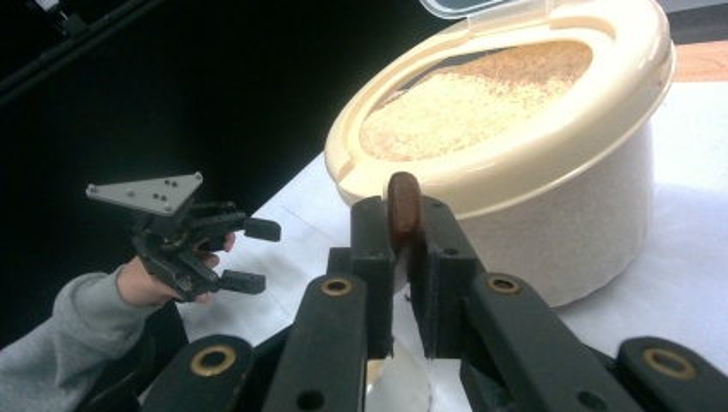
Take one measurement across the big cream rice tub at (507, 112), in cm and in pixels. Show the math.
Physical size: about 18.8 cm
Opposite edges: (405, 54), (651, 177)
Size in the image = sqrt((651 - 405)^2 + (177 - 54)^2) = 275 px
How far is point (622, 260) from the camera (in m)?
0.219
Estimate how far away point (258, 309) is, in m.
0.419
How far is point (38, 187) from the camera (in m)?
0.966
